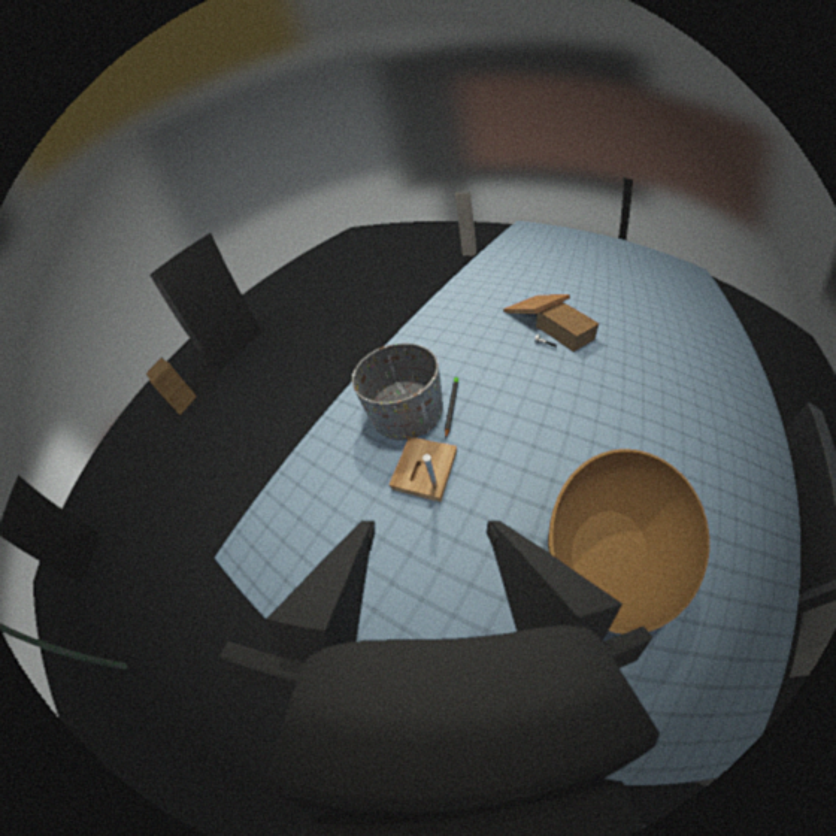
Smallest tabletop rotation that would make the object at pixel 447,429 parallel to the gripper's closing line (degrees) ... 78
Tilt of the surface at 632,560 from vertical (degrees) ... 90
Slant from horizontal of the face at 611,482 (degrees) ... 56
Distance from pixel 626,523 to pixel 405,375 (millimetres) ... 342
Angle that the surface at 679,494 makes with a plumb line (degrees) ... 17
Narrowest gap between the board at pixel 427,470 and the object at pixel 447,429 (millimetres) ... 12
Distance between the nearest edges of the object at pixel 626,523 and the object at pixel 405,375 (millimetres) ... 171
